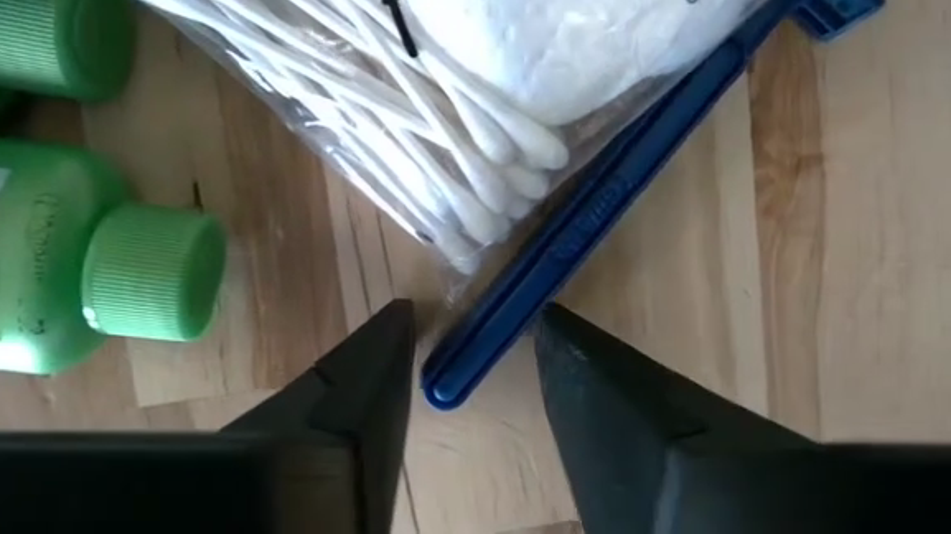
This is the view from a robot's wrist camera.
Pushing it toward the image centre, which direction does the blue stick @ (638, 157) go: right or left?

left

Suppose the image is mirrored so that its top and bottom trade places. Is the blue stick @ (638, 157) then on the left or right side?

right

